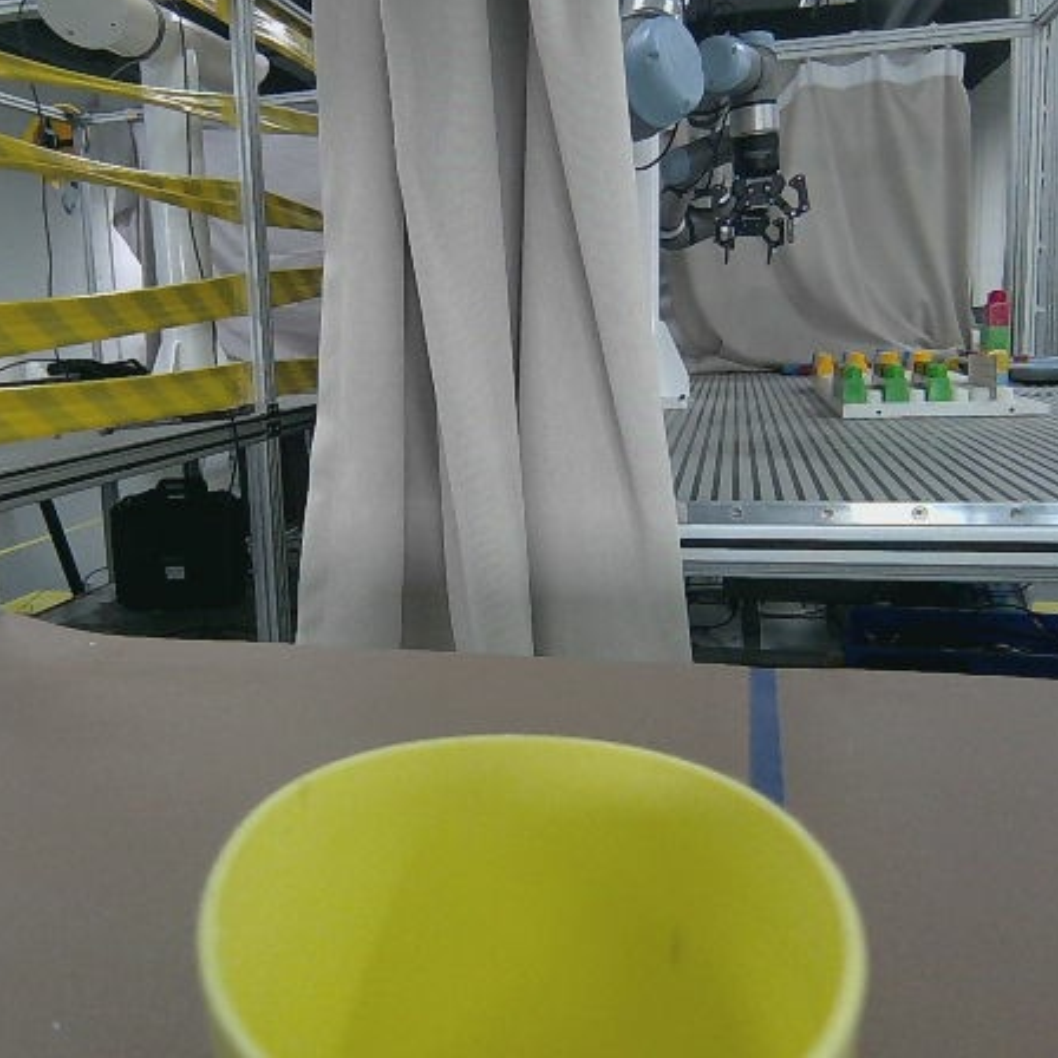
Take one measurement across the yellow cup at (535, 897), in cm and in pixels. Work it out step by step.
Actual size ≈ 7.6 cm
Edge pixels: (204, 897), (851, 897)
Size in the image = 851 - 204 = 647 px
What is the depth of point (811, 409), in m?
1.95
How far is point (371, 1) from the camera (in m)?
0.95
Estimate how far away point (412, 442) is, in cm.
104.0
